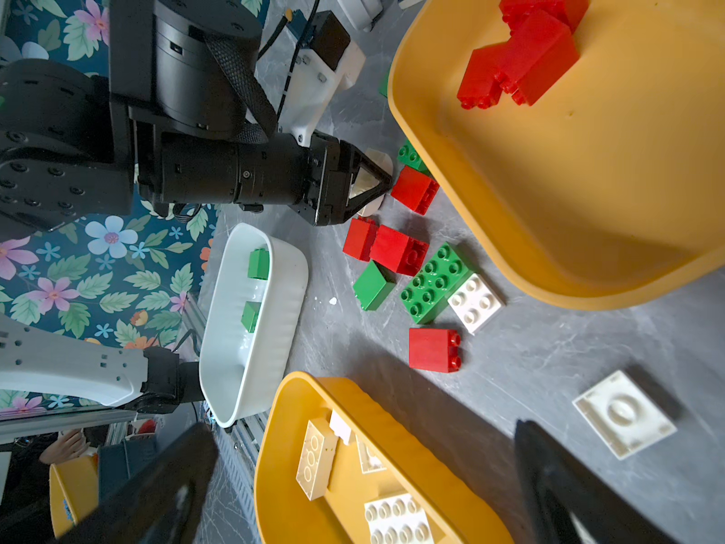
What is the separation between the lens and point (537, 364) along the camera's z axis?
0.210 meters

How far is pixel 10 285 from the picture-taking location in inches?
23.64

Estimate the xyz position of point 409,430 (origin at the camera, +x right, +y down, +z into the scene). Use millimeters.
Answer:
(42, 131, 275)

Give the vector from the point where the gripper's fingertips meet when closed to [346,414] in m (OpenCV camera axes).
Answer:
(-0.010, 0.056, 0.146)

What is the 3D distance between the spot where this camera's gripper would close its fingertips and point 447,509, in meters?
0.140

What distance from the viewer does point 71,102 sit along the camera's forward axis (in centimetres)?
16.4

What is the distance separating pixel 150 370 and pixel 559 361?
21.02 inches

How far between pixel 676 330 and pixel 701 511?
0.266 ft

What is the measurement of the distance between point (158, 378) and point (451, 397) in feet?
1.496

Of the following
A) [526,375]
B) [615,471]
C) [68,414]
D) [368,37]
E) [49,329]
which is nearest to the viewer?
[615,471]

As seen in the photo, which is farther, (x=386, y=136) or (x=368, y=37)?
(x=368, y=37)

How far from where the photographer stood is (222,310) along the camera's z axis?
488 mm

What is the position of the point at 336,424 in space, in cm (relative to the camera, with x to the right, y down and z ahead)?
(-2.5, 14.3, 31.0)

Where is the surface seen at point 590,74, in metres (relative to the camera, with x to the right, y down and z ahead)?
(0.156, -0.127, 0.206)

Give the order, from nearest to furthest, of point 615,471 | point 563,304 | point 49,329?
point 563,304
point 615,471
point 49,329

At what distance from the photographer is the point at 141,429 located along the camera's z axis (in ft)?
2.745

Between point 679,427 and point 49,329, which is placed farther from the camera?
point 49,329

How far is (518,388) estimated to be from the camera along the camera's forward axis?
217mm

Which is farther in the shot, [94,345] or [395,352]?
[94,345]

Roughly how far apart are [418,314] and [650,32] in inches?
8.97

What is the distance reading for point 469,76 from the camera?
25.5cm

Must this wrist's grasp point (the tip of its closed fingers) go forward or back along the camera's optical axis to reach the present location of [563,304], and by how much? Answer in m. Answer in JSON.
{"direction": "forward", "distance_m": 0.052}

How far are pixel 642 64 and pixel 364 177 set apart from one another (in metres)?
0.207

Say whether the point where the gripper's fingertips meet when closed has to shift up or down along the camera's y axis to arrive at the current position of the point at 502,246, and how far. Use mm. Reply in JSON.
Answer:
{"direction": "up", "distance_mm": 62}

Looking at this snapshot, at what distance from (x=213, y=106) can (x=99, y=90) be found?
7.4cm

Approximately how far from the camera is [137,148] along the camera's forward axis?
0.569 ft

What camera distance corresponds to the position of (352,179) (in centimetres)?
28.2
